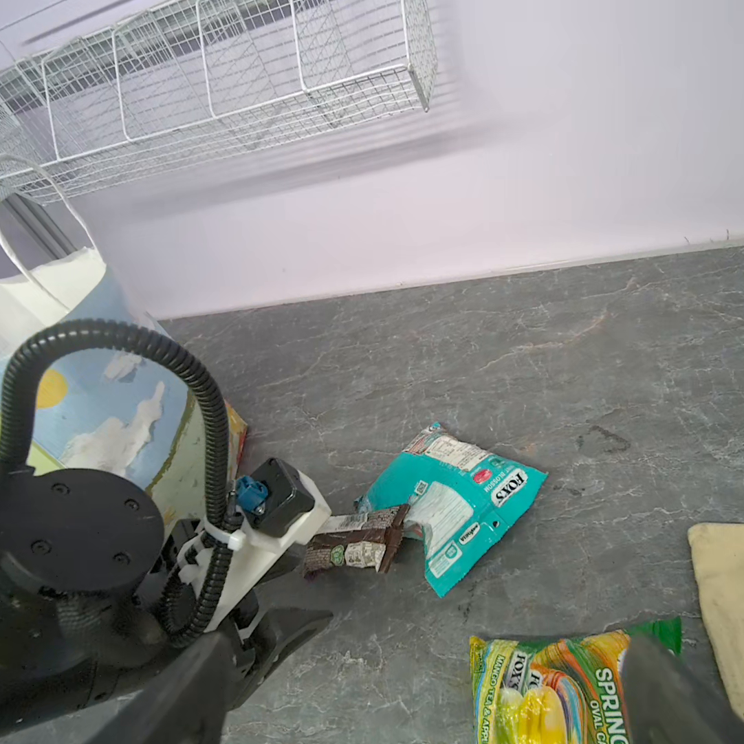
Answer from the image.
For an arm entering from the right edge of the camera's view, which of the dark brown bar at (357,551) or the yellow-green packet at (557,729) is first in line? The yellow-green packet.
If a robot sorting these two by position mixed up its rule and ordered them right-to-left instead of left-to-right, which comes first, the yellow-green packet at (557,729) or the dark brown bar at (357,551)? The yellow-green packet.
